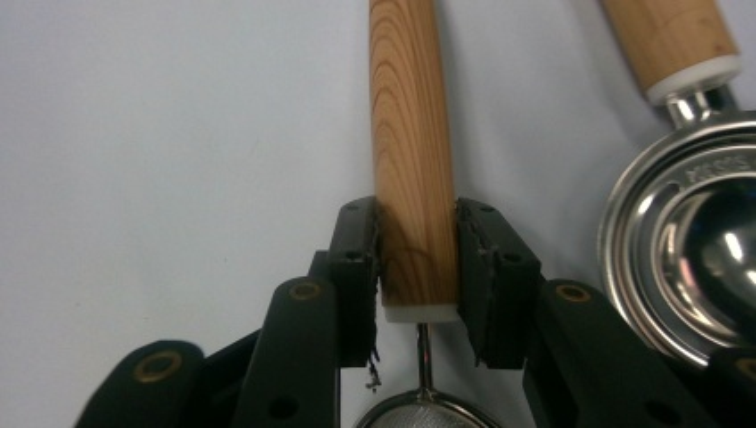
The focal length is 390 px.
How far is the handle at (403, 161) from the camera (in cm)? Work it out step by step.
Actual size ~ 1.8 cm
Edges: (375, 163), (450, 158)
Apparent size = sqrt((450 - 375)**2 + (163 - 158)**2) = 75 px
Distance from the camera = focal length * actual size / apparent size = 390 * 1.8 / 75 = 9.4 cm
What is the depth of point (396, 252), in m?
0.093
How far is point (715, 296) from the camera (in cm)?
9.5
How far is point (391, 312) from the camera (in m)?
0.092
